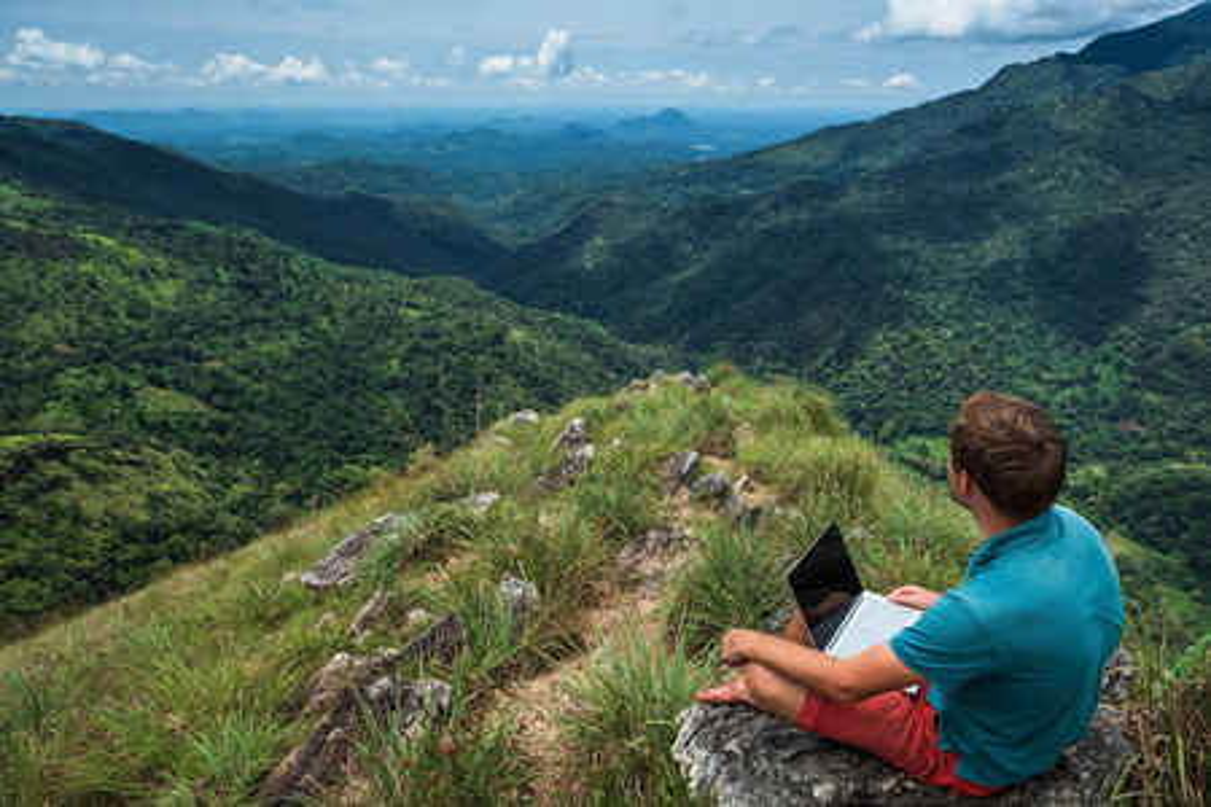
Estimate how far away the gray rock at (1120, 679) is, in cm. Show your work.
Endpoints: (1123, 646), (1109, 703)
True span ≈ 29.1 cm
Apparent span = √((1123 − 1109)² + (703 − 646)²) = 59 px
Focal length ≈ 590 px
Depth = focal length × true span ÷ apparent span = 590 × 29.1 ÷ 59 = 291.0 cm
